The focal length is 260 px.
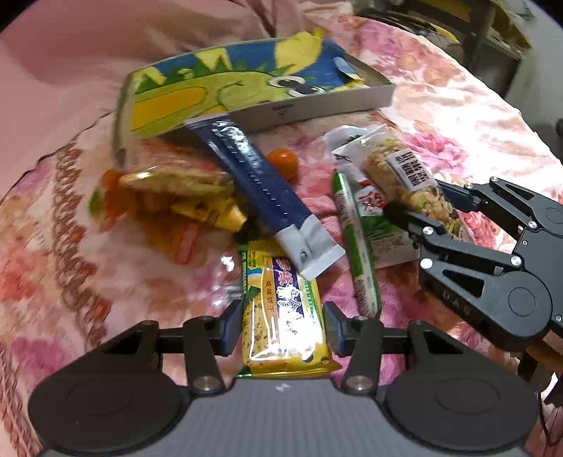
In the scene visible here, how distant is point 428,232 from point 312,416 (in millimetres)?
137

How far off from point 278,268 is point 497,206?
0.547 feet

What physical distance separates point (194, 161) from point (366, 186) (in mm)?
156

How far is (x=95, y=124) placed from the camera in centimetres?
28.4

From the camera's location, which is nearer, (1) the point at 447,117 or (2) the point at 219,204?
(2) the point at 219,204

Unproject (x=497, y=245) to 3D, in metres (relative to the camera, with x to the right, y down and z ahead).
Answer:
(0.242, 0.001, 0.223)

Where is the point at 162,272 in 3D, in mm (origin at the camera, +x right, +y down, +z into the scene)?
(-98, 23, 195)

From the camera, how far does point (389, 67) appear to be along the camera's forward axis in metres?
0.360

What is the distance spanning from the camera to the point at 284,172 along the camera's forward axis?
0.754 ft

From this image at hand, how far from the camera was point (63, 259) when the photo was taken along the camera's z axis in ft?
0.612

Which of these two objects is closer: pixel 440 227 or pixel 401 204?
pixel 440 227

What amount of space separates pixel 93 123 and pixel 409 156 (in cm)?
41.3

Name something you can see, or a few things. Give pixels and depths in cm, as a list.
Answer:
- long blue stick packet [260, 183]: 20.0 cm
- nut bar [404, 175]: 16.7 cm
- yellow biscuit packet [281, 302]: 15.3 cm

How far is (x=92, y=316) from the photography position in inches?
6.52

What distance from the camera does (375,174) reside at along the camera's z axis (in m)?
0.177

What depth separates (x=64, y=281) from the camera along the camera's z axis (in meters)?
0.176

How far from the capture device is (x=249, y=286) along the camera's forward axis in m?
0.159
